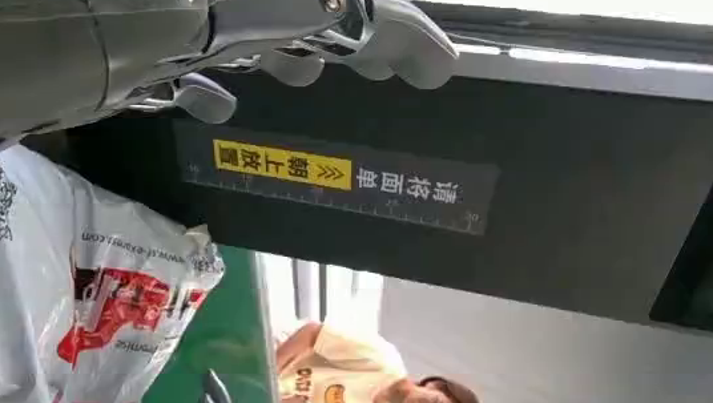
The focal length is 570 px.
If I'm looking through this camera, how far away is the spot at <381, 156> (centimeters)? About 33.3 cm.
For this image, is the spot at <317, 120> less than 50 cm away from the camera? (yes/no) Yes.
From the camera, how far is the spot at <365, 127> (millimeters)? About 326 mm.
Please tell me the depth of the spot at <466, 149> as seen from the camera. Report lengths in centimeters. About 32.0 cm.
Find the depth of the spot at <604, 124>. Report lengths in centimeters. About 29.7 cm.
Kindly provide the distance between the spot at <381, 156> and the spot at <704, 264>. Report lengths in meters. About 0.187 m.
